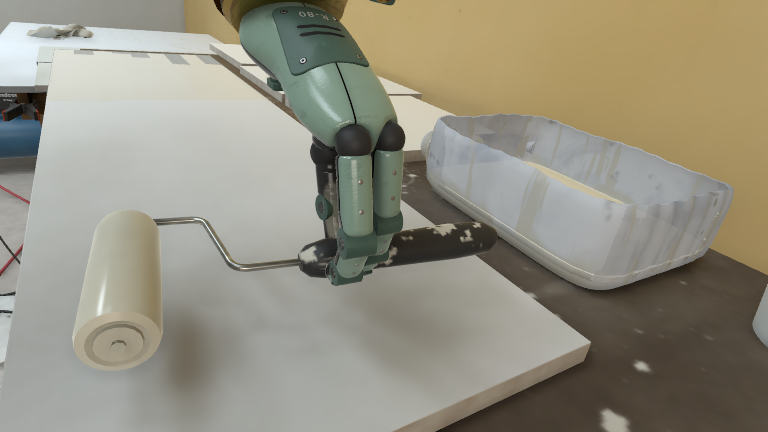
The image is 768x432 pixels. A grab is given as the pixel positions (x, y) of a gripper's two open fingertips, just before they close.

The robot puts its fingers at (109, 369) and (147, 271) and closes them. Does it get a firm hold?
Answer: No

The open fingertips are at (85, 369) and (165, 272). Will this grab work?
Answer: No

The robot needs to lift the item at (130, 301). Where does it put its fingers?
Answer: [[64, 319], [191, 301]]

